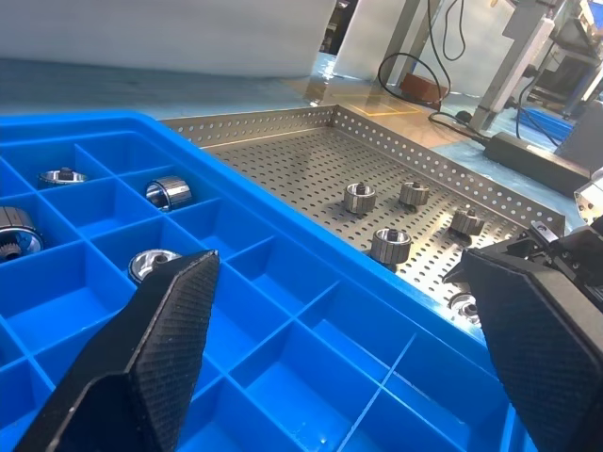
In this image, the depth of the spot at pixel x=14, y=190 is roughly 24 centimeters.
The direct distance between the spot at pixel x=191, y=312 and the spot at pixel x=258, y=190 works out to 19 centimeters.
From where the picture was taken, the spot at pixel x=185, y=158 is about 29 centimeters away.
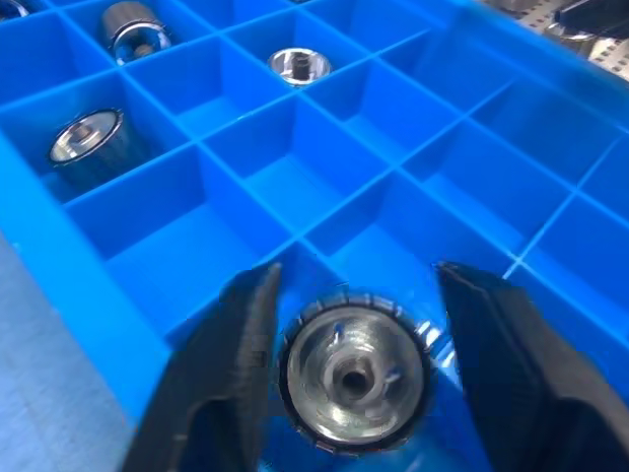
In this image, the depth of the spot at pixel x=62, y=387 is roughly 13 centimeters.
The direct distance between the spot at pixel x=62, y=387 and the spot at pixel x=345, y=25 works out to 24 centimeters.
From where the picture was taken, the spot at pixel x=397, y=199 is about 16 centimeters away.
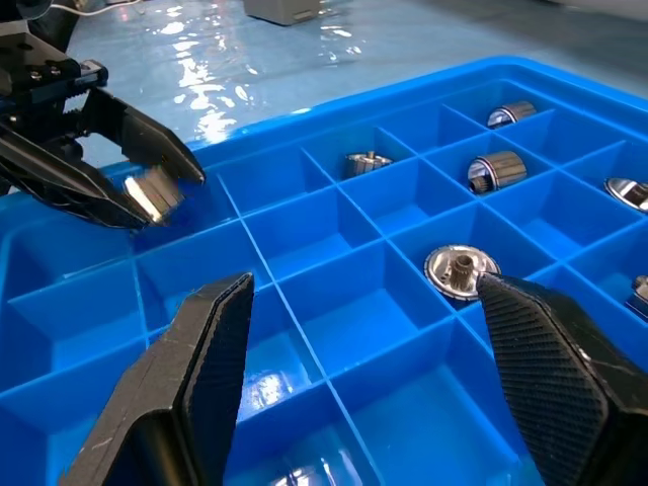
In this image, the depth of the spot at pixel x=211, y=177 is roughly 23 centimeters.
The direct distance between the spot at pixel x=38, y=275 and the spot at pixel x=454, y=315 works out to 21 centimeters.
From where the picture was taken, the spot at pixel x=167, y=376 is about 6 centimeters away.
